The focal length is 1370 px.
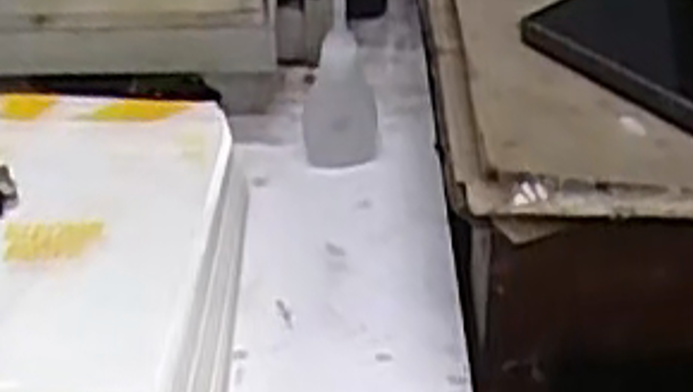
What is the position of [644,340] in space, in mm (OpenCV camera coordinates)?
(116, 56, 537)

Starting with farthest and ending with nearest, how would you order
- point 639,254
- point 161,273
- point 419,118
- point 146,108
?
1. point 419,118
2. point 146,108
3. point 161,273
4. point 639,254

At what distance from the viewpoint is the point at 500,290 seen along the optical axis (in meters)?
0.512

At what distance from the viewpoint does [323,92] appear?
65.2 cm

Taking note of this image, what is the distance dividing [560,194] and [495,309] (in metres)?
0.067

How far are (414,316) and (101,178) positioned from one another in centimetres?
14.3

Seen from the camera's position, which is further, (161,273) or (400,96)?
(400,96)

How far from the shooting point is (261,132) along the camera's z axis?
0.682 m

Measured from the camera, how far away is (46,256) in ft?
1.797

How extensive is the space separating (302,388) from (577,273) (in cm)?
11.7

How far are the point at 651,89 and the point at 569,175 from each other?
0.067 m

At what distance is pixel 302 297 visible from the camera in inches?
22.80

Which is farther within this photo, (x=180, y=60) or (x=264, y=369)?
(x=180, y=60)

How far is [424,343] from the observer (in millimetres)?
555

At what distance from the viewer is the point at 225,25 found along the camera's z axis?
25.39 inches

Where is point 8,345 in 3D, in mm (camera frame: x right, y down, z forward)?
(-127, 56, 518)

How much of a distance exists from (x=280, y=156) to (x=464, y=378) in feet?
0.575

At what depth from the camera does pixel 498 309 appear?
0.521 m

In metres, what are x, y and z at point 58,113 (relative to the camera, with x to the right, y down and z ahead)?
(-0.132, -0.038, 0.627)

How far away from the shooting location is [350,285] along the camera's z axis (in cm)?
58.4

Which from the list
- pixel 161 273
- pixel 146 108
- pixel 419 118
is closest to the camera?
pixel 161 273

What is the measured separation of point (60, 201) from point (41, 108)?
86mm

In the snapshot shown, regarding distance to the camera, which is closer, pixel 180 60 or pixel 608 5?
pixel 608 5
